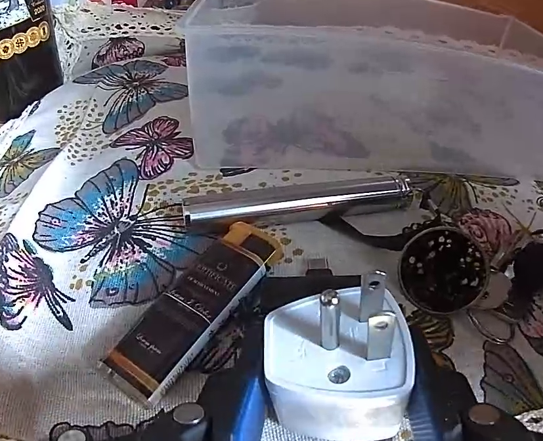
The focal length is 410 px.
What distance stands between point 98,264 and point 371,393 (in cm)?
11.5

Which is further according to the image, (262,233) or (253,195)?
(253,195)

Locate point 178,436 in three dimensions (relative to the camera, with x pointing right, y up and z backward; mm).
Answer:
(-20, -41, -69)

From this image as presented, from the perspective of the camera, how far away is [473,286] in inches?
5.17

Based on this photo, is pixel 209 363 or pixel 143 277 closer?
pixel 209 363

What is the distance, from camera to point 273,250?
14.9 cm

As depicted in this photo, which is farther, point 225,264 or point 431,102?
point 431,102

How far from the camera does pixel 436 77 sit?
0.165 meters

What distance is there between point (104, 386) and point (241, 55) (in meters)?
0.134

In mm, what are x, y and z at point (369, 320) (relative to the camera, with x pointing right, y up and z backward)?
(24, -25, -95)

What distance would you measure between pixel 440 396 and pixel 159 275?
10.8 cm

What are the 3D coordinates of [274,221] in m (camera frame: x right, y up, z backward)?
(0.001, 0.000, -0.171)

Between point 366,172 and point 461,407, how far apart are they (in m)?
0.146

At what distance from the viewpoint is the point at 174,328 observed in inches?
4.77

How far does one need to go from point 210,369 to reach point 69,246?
8.4 cm

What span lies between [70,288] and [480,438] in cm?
14.2

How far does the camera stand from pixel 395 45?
0.503 ft

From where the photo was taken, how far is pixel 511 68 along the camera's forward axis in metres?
0.158

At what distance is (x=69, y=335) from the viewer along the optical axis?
0.411ft

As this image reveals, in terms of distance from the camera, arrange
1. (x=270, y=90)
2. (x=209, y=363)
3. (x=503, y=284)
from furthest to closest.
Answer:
(x=270, y=90), (x=503, y=284), (x=209, y=363)

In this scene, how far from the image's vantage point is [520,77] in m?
0.160

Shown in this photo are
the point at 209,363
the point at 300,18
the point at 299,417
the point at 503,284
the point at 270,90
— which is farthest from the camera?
the point at 300,18

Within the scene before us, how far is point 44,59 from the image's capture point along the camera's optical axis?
0.843 ft
